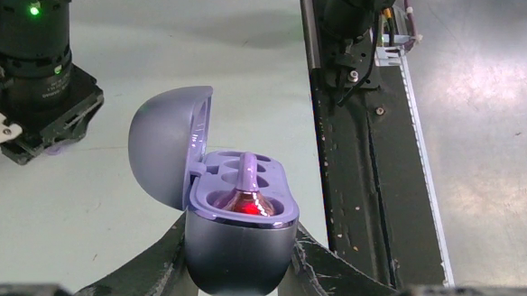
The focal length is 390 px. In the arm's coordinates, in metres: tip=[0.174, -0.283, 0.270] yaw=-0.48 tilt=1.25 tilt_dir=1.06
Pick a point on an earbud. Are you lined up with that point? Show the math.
Earbud: at (246, 196)
Going straight down, the gripper lands at: (241, 219)
Gap right in the picture ≈ -0.003 m
Gap up in the picture ≈ -0.010 m, ignoring height (the point only appears above the landing spot because of the viewpoint)
Picture right, in the arm's axes = (cos(yaw), sin(yaw)) = (cos(-0.48), sin(-0.48)) = (0.887, -0.462)
Picture up, in the arm's axes = (-sin(yaw), cos(yaw)) = (0.462, 0.887)
Move = gap right × picture right + gap up × picture up = -0.003 × (0.887, -0.462) + (-0.010) × (0.462, 0.887) = (-0.007, -0.007) m
Goal = tip + move = (0.174, -0.283) + (-0.007, -0.007) = (0.167, -0.290) m
Distance to move = √((-0.007)² + (-0.007)²) = 0.010 m
Lined up (within 0.02 m)? 0.010 < 0.02, so yes
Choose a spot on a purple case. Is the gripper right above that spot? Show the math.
Purple case: at (235, 223)
Going straight down, the gripper lands at: (241, 219)
Gap right in the picture ≈ -0.006 m
Gap up in the picture ≈ -0.018 m
Picture right, in the arm's axes = (cos(yaw), sin(yaw)) = (cos(-0.48), sin(-0.48)) = (0.887, -0.462)
Picture up, in the arm's axes = (-sin(yaw), cos(yaw)) = (0.462, 0.887)
Move = gap right × picture right + gap up × picture up = -0.006 × (0.887, -0.462) + (-0.018) × (0.462, 0.887) = (-0.014, -0.013) m
Goal = tip + move = (0.174, -0.283) + (-0.014, -0.013) = (0.160, -0.296) m
Distance to move = √((-0.014)² + (-0.013)²) = 0.019 m
Lined up (within 0.02 m)? 0.019 < 0.02, so yes
